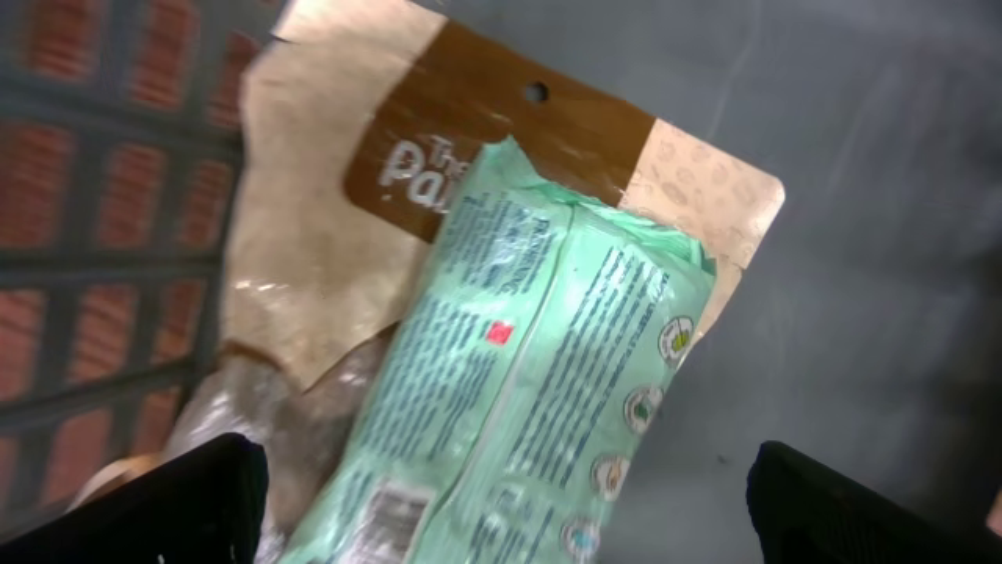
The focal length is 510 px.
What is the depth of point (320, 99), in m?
0.136
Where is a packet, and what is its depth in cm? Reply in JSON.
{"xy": [548, 331], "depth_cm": 12.3}
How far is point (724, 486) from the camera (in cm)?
16.2
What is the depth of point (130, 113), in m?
0.117
